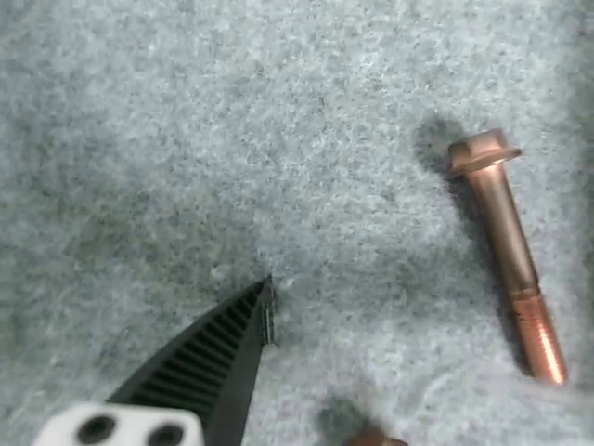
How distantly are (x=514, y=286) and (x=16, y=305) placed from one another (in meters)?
0.124

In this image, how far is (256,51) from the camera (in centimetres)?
11.0

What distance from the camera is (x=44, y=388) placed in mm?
103

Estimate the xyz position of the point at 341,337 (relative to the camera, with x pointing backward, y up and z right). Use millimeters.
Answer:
(-108, -30, 11)

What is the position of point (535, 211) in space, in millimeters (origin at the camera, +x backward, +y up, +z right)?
(-113, 3, 64)

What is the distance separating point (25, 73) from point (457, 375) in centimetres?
13.5

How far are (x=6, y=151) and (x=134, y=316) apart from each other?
5.2cm

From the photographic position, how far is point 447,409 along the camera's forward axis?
11.0cm

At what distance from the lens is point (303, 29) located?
0.110 m

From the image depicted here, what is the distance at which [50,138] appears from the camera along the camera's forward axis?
0.347ft

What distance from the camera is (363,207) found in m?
0.110

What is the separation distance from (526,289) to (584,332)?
25 mm

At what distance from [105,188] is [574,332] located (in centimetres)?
12.9

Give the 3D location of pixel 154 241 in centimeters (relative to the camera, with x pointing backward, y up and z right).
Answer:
(-10.6, -0.4, -3.6)

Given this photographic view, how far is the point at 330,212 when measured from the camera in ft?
0.359

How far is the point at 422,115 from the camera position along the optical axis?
4.40 inches

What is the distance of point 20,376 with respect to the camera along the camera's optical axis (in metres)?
0.103
